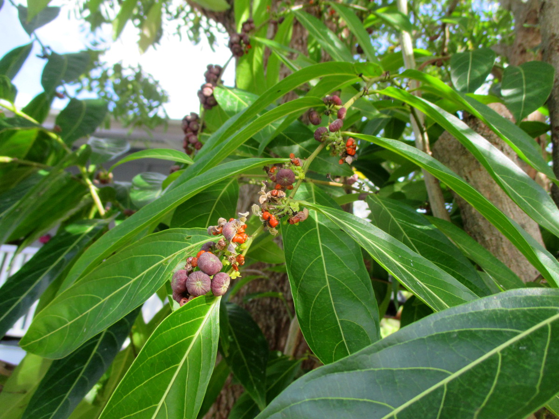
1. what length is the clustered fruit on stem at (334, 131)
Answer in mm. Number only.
42
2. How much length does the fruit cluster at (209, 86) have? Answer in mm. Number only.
38
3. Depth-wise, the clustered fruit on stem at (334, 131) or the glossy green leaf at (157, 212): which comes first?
glossy green leaf
